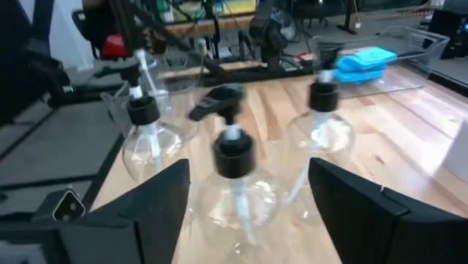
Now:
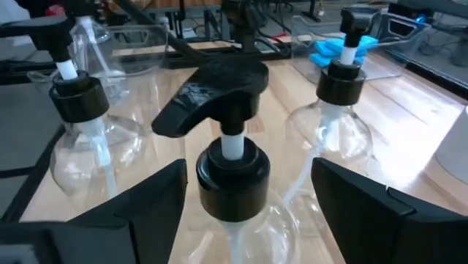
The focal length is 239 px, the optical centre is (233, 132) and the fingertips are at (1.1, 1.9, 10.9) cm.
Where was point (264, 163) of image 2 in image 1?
[251, 143]
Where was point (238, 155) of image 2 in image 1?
[235, 137]
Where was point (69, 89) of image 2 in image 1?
[137, 104]
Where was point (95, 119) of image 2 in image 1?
[151, 124]
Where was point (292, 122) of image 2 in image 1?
[292, 127]
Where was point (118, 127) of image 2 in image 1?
[165, 130]
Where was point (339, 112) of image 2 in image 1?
[326, 117]
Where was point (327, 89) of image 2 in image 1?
[313, 101]
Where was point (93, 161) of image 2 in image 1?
[149, 153]
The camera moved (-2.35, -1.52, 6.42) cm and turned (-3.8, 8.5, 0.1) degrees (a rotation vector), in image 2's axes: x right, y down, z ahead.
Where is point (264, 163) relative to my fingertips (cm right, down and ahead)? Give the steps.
In image 1: (251, 143)
Lens distortion: small
Without the rotation = (251, 143) rotated by (3.8, -8.5, -0.1) degrees = (215, 127)
Disparity in x = 215 - 264 = -49 px
Pixels from centre = 215 - 233 = -18 px
Depth = (focal length * move right - pixels from centre * move ahead) / disparity = (239 * (-2.35) - (-18) * 6.42) / (-49) = (-561.65 - (-115.56)) / (-49) = -446.09 / (-49) = 9.1 cm
Right of the camera = (x - centre x) * depth / focal length = (264 - 233) * 9.1 / 239 = 1.2 cm
Down from the camera = (y - centre y) * depth / focal length = (163 - 132) * 9.1 / 239 = 1.2 cm
From the fingertips = (right, down, depth) - fingertips = (1.2, 1.2, 9.1) - (1.1, 1.9, 10.9) = (0.1, -0.7, -1.8) cm
Would closing now pinch that exact spot? maybe
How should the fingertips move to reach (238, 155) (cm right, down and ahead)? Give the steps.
In image 1: (235, 137)
Lens distortion: small
Without the rotation = (235, 137) rotated by (3.8, -8.5, -0.1) degrees = (199, 121)
Disparity in x = 199 - 238 = -39 px
Pixels from centre = 199 - 233 = -34 px
Depth = (focal length * move right - pixels from centre * move ahead) / disparity = (239 * (-2.35) - (-34) * 6.42) / (-39) = (-561.65 - (-218.28)) / (-39) = -343.37 / (-39) = 8.8 cm
Right of the camera = (x - centre x) * depth / focal length = (238 - 233) * 8.8 / 239 = 0.2 cm
Down from the camera = (y - centre y) * depth / focal length = (155 - 132) * 8.8 / 239 = 0.8 cm
From the fingertips = (right, down, depth) - fingertips = (0.2, 0.8, 8.8) - (1.1, 1.9, 10.9) = (-0.9, -1.1, -2.1) cm
Would closing now pinch that exact spot? maybe
